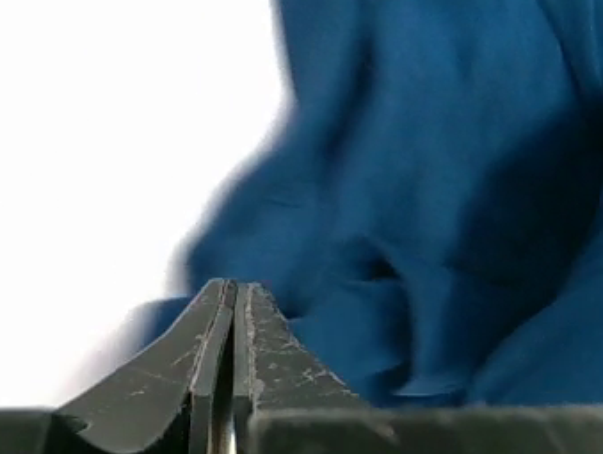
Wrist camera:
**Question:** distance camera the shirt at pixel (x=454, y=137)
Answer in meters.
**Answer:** The shirt at pixel (x=454, y=137) sits about 0.235 meters away.

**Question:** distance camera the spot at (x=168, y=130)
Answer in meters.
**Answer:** The spot at (x=168, y=130) sits about 0.206 meters away.

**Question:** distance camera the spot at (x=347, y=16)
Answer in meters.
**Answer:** The spot at (x=347, y=16) sits about 0.214 meters away.

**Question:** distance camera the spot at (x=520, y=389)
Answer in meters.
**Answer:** The spot at (x=520, y=389) sits about 0.183 meters away.

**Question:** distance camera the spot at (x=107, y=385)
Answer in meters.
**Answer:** The spot at (x=107, y=385) sits about 0.088 meters away.

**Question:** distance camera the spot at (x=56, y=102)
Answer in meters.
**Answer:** The spot at (x=56, y=102) sits about 0.189 meters away.

